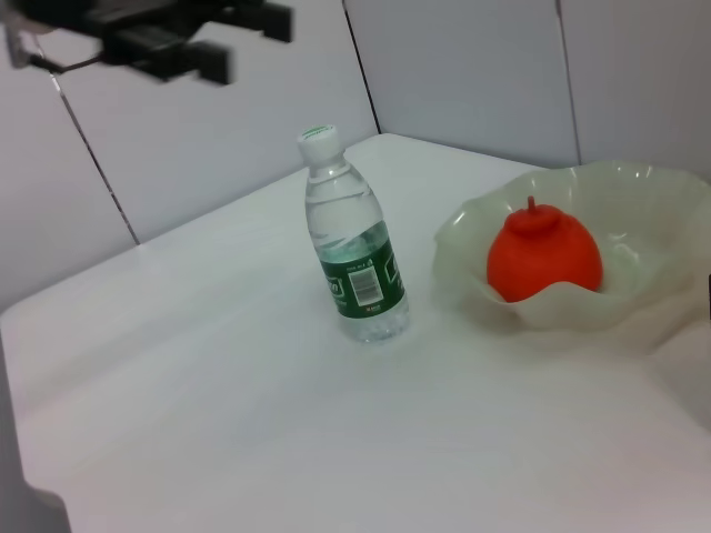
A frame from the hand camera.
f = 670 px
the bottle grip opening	0.059 metres
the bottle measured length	0.179 metres
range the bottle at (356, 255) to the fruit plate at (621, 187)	0.244 metres
